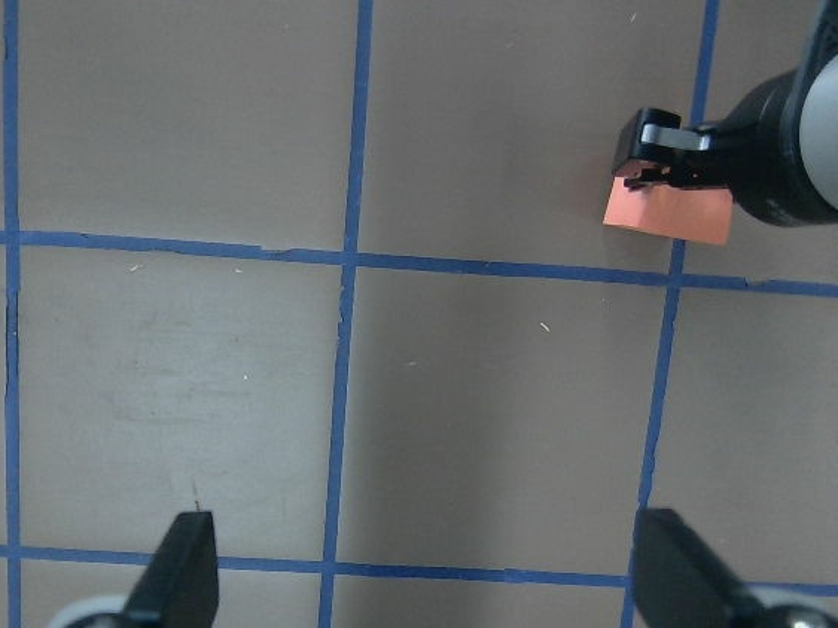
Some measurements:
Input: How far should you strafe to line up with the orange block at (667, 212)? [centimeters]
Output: 16.9 centimeters to the right or so.
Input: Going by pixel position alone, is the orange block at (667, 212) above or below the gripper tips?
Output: The orange block at (667, 212) appears above the gripper tips in the picture.
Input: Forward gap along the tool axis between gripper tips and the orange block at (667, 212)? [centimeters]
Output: I'd say 30.8 centimeters.
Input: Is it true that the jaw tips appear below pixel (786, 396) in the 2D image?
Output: Yes.
